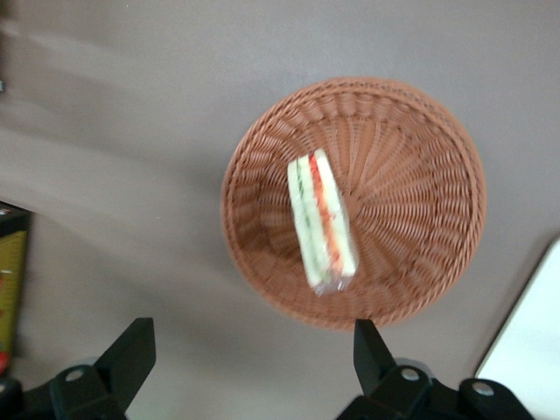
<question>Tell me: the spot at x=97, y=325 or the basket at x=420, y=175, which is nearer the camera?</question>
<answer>The basket at x=420, y=175 is in front.</answer>
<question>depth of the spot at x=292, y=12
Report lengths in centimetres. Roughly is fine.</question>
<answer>I'd estimate 38cm.</answer>
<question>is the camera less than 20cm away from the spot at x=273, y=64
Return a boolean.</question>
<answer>False</answer>
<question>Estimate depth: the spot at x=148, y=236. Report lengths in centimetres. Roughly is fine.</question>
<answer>The spot at x=148, y=236 sits about 46cm away.</answer>
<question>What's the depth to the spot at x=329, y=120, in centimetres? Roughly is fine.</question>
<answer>The spot at x=329, y=120 sits about 40cm away.</answer>
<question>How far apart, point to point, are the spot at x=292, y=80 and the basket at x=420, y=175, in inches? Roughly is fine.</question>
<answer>Looks like 7in.</answer>
